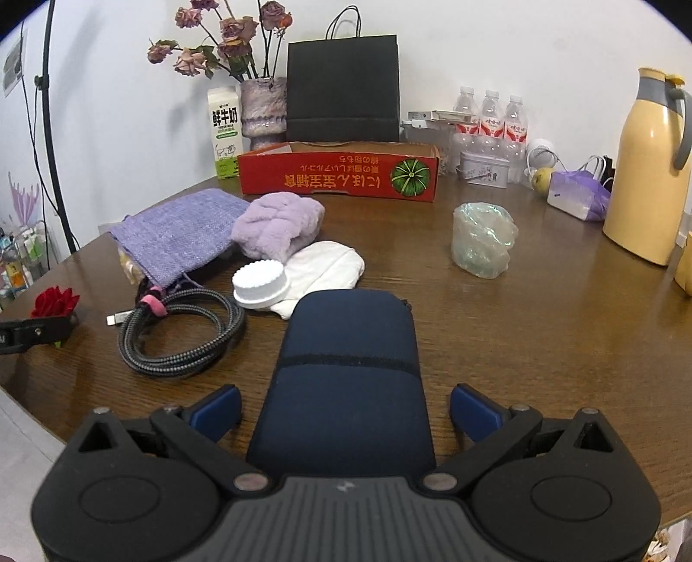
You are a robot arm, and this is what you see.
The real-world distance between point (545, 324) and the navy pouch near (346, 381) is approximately 16.9 cm.
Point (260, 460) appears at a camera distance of 10.1 cm.
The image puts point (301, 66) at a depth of 56.6 cm.
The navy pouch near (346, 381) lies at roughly 13.6 cm from the camera.
